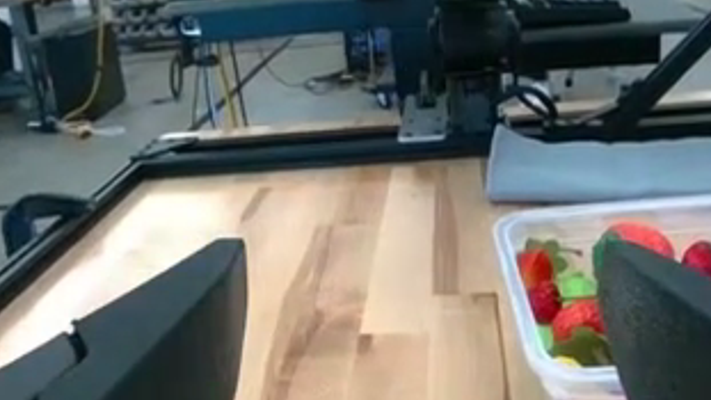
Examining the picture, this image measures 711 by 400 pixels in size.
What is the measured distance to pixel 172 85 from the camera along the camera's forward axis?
3.972 meters

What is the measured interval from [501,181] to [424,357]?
249 mm

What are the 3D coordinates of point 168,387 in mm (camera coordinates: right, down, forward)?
(-19, 19, 76)

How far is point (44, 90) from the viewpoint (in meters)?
3.622

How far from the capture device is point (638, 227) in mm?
464

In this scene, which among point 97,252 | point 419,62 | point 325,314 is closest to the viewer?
point 325,314

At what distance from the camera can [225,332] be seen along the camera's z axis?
0.308 feet

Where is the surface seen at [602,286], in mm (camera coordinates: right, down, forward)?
(36, 12, 107)

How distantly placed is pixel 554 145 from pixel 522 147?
0.104 ft

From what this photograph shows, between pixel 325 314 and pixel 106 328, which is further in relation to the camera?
pixel 325 314

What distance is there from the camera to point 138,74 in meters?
4.314

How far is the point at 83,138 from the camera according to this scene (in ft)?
11.220

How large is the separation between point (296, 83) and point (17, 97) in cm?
152.9

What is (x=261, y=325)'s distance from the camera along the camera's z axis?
50.7cm

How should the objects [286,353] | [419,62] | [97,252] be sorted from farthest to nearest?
[419,62], [97,252], [286,353]

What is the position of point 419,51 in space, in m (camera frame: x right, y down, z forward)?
(0.072, -0.169, 0.829)

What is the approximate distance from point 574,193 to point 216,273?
1.868ft

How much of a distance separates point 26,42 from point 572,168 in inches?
139.64

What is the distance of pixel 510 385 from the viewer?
1.384 ft

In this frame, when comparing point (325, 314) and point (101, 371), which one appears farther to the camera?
point (325, 314)

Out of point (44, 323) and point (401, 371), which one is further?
point (44, 323)

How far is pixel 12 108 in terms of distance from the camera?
13.003 ft

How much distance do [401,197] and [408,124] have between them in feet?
0.478
